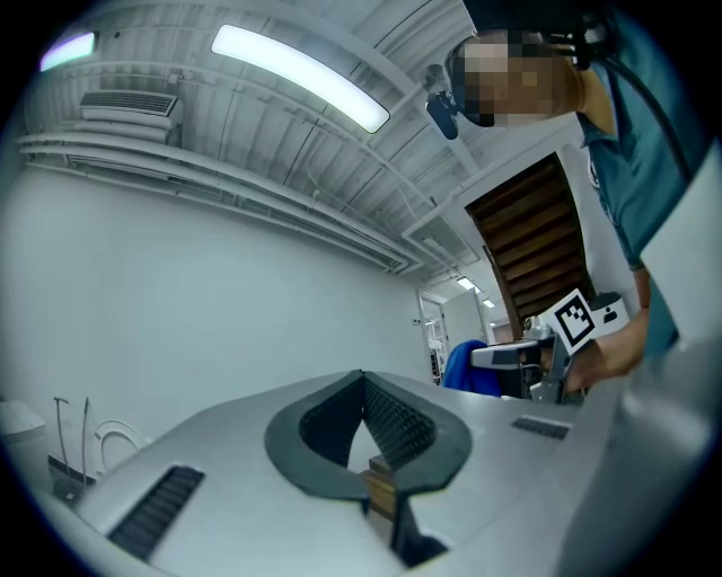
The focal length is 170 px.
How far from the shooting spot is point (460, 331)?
9.137 feet

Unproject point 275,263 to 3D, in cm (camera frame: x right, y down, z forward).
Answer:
(-77.4, -23.4, 146.5)

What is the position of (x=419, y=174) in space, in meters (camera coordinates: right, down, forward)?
(0.604, -1.173, 1.498)

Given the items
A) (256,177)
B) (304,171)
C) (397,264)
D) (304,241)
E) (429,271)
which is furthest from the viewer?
(429,271)

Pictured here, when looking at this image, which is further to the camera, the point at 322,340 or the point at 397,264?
the point at 397,264

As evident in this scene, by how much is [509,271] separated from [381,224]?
6.226 feet

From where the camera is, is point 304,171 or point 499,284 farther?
point 499,284

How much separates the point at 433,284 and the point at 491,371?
128.08 inches

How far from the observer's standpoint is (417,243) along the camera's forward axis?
199.5 cm

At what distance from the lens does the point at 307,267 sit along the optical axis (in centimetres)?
166.8

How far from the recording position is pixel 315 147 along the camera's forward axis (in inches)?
47.56

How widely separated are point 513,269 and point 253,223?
10.536 ft

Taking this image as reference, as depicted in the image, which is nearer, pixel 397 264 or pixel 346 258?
pixel 346 258

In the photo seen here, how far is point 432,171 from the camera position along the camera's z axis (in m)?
1.47

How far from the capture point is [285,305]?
54.60 inches

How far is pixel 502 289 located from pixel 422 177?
232.7 cm

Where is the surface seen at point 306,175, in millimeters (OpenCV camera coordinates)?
(-526, -1114, 1449)

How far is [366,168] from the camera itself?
1436 mm

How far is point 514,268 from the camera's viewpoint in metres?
1.86

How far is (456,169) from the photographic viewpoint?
1417 millimetres

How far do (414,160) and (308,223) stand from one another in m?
1.24

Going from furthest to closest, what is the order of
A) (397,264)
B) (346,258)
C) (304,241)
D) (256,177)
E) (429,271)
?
(429,271)
(397,264)
(346,258)
(304,241)
(256,177)

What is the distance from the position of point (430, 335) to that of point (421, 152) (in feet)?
9.80
